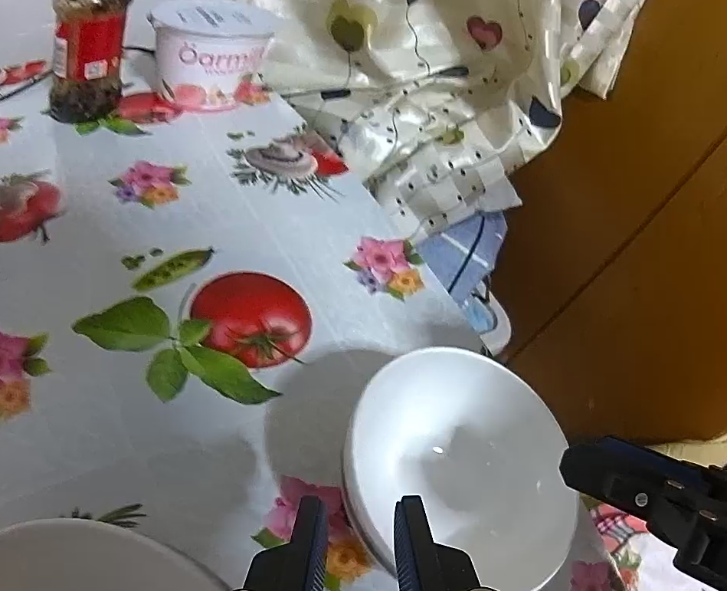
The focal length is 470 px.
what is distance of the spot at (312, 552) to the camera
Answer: 88 millimeters
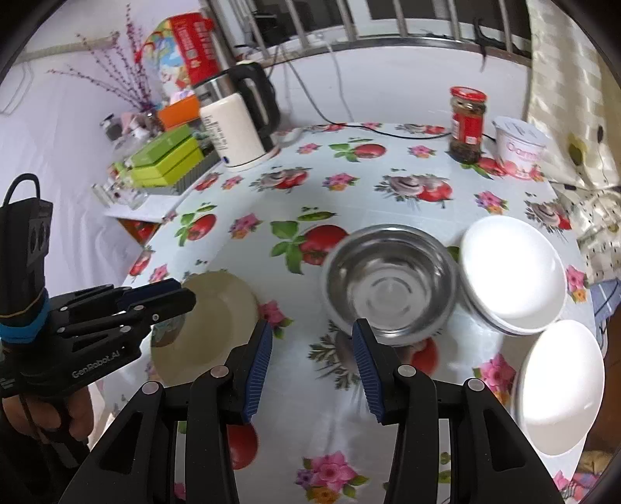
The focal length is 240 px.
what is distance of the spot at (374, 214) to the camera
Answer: 310 millimeters
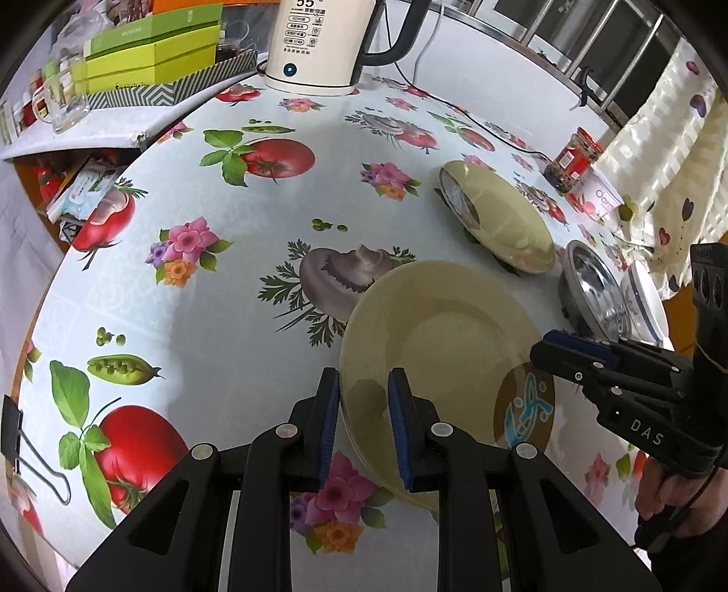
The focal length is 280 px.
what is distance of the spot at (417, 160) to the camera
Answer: 274 millimeters
